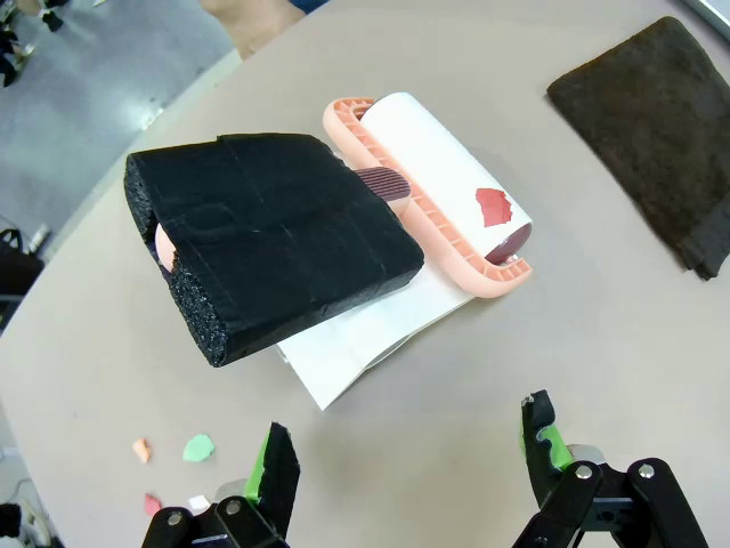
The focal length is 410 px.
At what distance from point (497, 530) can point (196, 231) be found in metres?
0.227

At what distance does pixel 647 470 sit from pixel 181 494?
279mm

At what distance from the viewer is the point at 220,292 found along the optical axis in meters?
0.105

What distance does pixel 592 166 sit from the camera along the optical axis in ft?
0.770

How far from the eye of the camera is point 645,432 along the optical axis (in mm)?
199

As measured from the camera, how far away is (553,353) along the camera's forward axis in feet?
0.722

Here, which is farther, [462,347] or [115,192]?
[115,192]

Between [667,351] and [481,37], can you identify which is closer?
[667,351]

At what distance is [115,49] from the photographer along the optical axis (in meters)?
1.350

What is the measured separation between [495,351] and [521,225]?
0.079 metres

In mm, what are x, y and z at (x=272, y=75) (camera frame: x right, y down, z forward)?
(-72, -159, 290)

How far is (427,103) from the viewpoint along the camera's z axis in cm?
26.2

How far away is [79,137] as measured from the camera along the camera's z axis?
128.7cm

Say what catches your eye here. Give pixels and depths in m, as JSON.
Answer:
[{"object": "lint roller", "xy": [427, 170], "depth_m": 0.196}]

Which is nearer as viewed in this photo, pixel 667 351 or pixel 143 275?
pixel 667 351

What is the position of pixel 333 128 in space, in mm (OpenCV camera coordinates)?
(-16, -78, 202)

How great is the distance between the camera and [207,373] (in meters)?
0.256

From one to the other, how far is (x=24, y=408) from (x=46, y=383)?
2.02 inches
